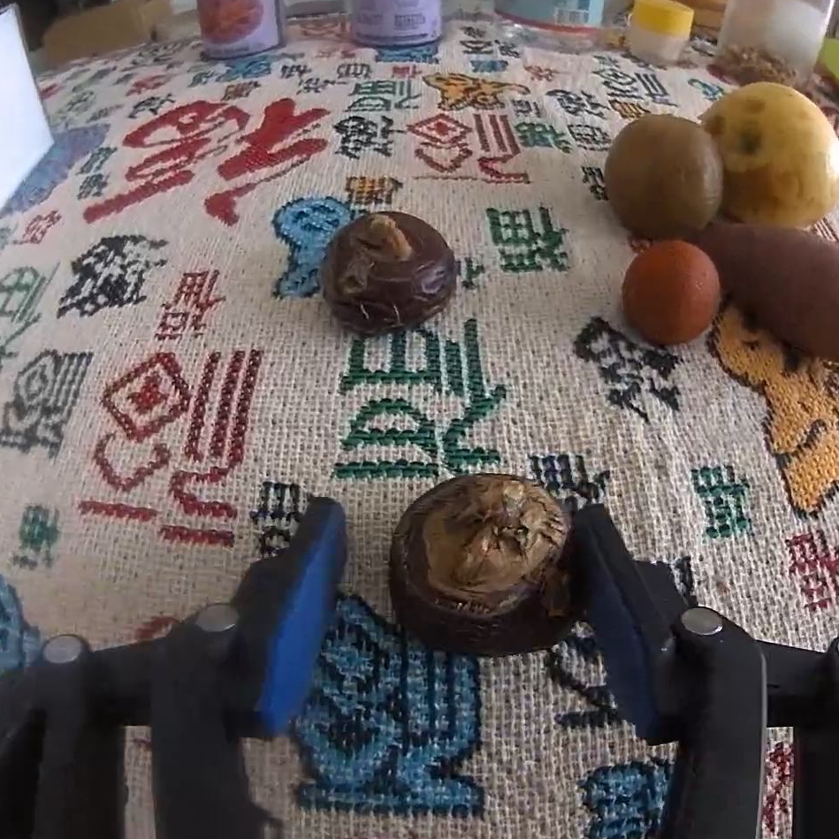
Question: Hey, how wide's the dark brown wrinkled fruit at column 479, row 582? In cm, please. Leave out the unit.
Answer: 3.4

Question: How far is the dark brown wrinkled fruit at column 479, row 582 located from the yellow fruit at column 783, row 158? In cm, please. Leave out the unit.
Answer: 18.3

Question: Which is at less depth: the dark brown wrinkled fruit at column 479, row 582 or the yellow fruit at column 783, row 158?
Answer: dark brown wrinkled fruit

